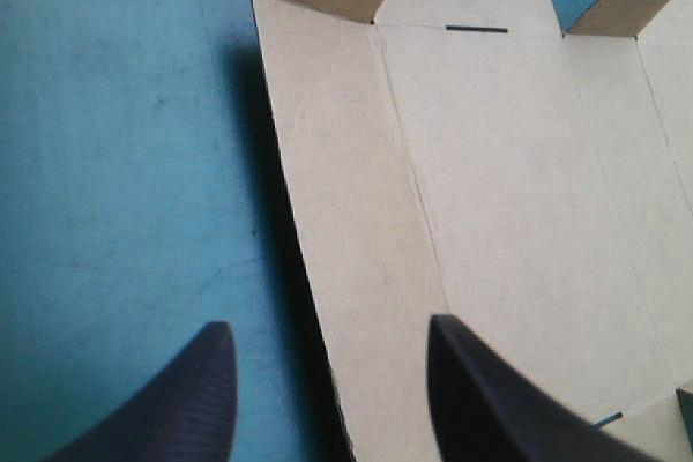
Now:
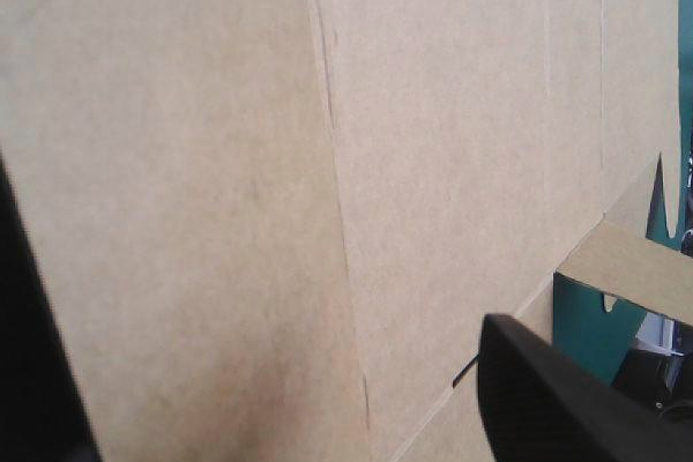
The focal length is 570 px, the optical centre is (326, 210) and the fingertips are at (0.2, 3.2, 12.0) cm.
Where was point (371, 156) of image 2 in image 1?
[465, 281]
